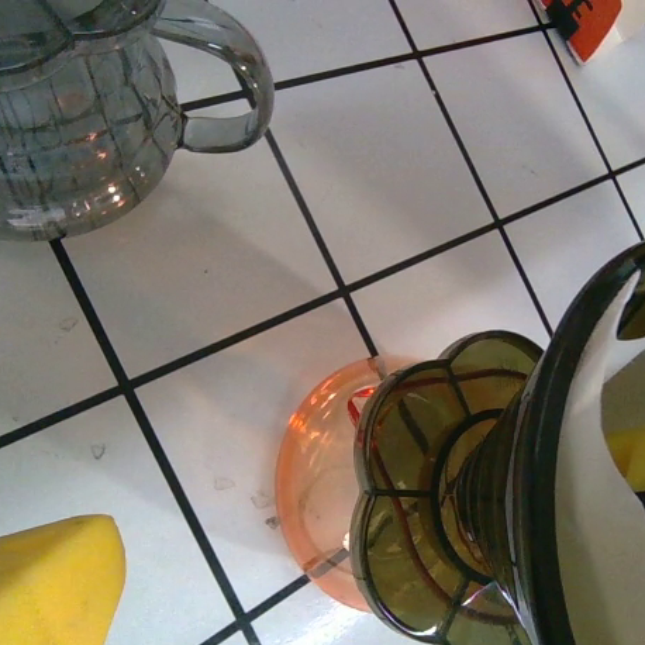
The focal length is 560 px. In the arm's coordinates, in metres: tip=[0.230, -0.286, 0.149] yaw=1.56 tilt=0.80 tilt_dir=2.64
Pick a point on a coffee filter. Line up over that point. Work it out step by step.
Coffee filter: at (604, 465)
Going straight down, the gripper lands at: (225, 500)
Gap right in the image ≈ 0.019 m
Gap up in the image ≈ 0.013 m
Image right, in the arm's axes = (cos(yaw), sin(yaw)) = (cos(1.56), sin(1.56)) = (0.011, 1.000)
Image up, in the arm's axes = (-sin(yaw), cos(yaw)) = (-1.000, 0.011)
Move = gap right × image right + gap up × image up = 0.019 × (0.011, 1.000) + 0.013 × (-1.000, 0.011) = (-0.013, 0.019) m
Target = tip + move = (0.230, -0.286) + (-0.013, 0.019) = (0.217, -0.267) m
Distance to move = √((-0.013)² + 0.019²) = 0.023 m
Already lined up (within 0.02 m)? 0.023 ≥ 0.02, so no
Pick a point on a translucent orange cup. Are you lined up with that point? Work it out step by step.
Translucent orange cup: at (316, 479)
Going straight down, the gripper lands at: (225, 500)
Gap right in the image ≈ 0.036 m
Gap up in the image ≈ 0.008 m
Image right, in the arm's axes = (cos(yaw), sin(yaw)) = (cos(1.56), sin(1.56)) = (0.011, 1.000)
Image up, in the arm's axes = (-sin(yaw), cos(yaw)) = (-1.000, 0.011)
Move = gap right × image right + gap up × image up = 0.036 × (0.011, 1.000) + 0.008 × (-1.000, 0.011) = (-0.008, 0.036) m
Target = tip + move = (0.230, -0.286) + (-0.008, 0.036) = (0.222, -0.250) m
Distance to move = √((-0.008)² + 0.036²) = 0.037 m
Lined up (within 0.02 m)? 0.037 ≥ 0.02, so no
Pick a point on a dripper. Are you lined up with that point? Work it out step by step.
Dripper: at (442, 493)
Going straight down, the gripper lands at: (225, 500)
Gap right in the image ≈ 0.042 m
Gap up in the image ≈ 0.005 m
Image right, in the arm's axes = (cos(yaw), sin(yaw)) = (cos(1.56), sin(1.56)) = (0.011, 1.000)
Image up, in the arm's axes = (-sin(yaw), cos(yaw)) = (-1.000, 0.011)
Move = gap right × image right + gap up × image up = 0.042 × (0.011, 1.000) + 0.005 × (-1.000, 0.011) = (-0.005, 0.042) m
Target = tip + move = (0.230, -0.286) + (-0.005, 0.042) = (0.225, -0.244) m
Distance to move = √((-0.005)² + 0.042²) = 0.042 m
Lined up (within 0.02 m)? 0.042 ≥ 0.02, so no
